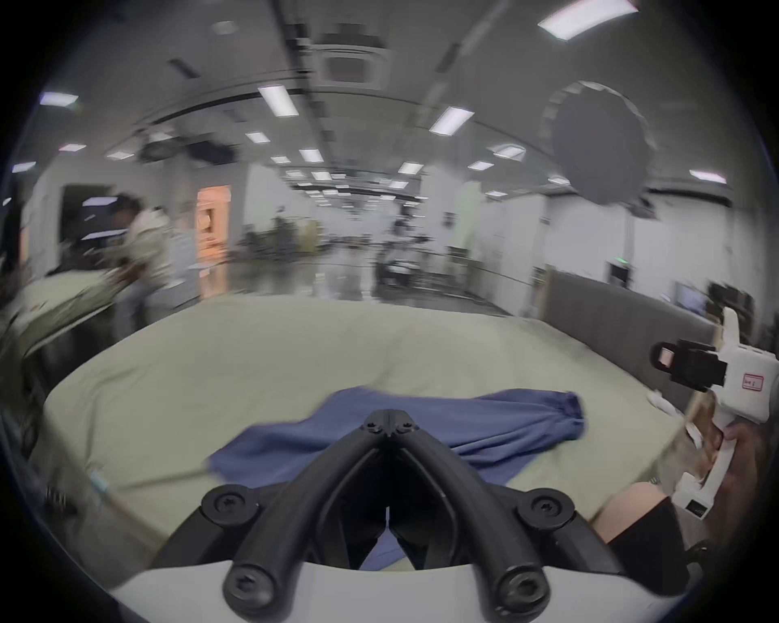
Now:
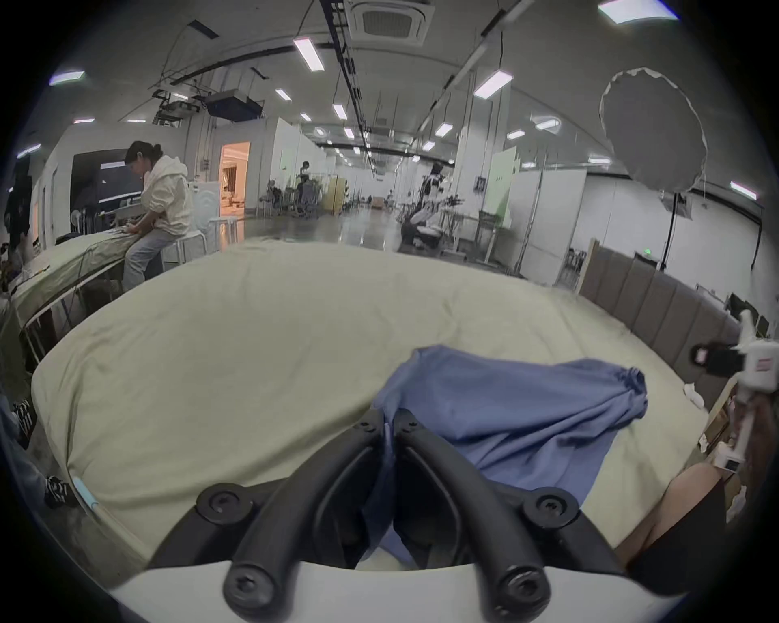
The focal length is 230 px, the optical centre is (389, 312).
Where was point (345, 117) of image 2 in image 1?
[317, 159]
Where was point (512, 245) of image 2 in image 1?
[482, 276]
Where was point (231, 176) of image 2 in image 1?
[211, 217]
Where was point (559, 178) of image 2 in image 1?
[520, 206]
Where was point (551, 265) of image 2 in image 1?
[519, 291]
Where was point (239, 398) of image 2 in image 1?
[213, 427]
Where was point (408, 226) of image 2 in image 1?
[381, 266]
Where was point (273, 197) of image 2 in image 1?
[251, 241]
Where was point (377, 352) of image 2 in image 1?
[313, 394]
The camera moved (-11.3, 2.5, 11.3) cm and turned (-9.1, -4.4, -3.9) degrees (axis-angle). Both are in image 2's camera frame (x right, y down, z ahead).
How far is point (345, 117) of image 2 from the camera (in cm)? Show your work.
Match in image 1: (317, 159)
Lens distortion: too large to triangulate
Depth by eye ≈ 571.6 cm
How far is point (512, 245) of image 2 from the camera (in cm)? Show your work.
Match in image 1: (482, 276)
Lens distortion: too large to triangulate
Depth by eye ≈ 355.8 cm
